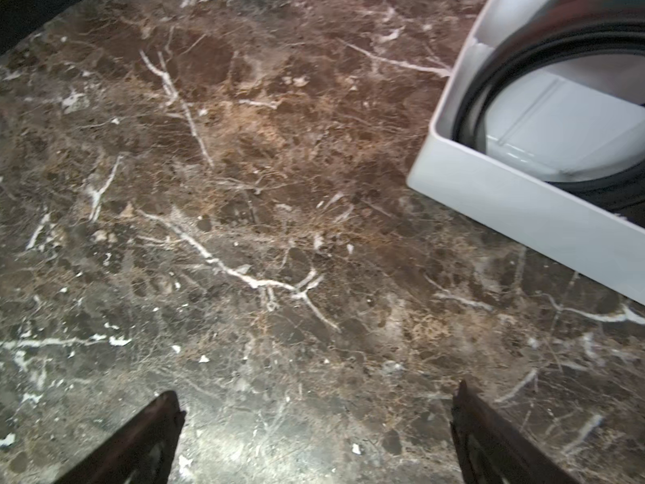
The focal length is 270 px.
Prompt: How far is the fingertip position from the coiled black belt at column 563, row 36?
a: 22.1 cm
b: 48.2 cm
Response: a: 22.1 cm

